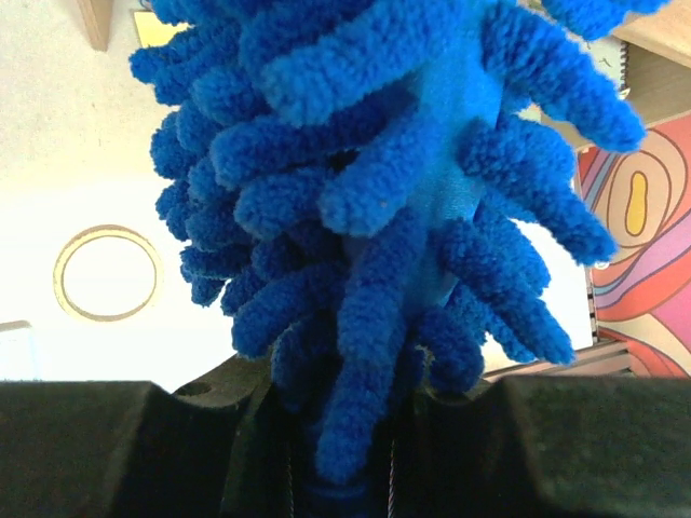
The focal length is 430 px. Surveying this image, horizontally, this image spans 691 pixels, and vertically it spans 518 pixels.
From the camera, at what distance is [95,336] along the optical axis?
1.282ft

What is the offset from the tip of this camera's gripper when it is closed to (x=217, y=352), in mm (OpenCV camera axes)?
(-129, 77, 281)

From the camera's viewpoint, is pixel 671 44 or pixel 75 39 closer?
pixel 671 44

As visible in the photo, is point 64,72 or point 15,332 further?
point 64,72

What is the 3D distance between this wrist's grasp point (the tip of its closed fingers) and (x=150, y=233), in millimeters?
327

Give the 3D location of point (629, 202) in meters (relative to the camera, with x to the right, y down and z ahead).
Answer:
(0.428, -0.085, 0.633)

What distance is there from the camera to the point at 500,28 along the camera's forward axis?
6.8 cm

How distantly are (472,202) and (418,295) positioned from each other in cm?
2.1

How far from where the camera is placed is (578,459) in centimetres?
3.1

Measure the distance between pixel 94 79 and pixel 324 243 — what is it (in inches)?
17.04

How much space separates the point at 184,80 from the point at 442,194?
0.06m

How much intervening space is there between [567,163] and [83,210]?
426mm

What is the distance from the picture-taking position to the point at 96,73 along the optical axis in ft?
1.32

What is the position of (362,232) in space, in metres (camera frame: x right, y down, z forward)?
(0.002, -0.004, 0.063)

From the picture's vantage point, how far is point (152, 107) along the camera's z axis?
421 mm

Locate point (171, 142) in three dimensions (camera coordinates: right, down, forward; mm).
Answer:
(-40, -27, 97)

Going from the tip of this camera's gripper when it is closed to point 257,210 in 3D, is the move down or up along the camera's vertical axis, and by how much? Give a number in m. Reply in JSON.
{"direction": "up", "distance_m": 0.026}

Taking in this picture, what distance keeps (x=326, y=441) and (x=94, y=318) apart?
392 millimetres

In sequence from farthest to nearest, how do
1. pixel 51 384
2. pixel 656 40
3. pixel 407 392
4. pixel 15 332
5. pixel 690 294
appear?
pixel 690 294 → pixel 15 332 → pixel 656 40 → pixel 407 392 → pixel 51 384

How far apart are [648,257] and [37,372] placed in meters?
0.76

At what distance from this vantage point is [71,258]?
387 mm

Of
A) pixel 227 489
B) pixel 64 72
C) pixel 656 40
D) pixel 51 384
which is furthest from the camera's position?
pixel 64 72

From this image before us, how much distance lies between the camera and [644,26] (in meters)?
0.33

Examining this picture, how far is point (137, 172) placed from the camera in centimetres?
41.2

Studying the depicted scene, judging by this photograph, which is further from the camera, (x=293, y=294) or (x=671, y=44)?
(x=671, y=44)

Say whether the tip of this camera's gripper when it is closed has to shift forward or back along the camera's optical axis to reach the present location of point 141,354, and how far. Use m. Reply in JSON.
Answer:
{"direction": "forward", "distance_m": 0.255}

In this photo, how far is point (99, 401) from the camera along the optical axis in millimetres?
33
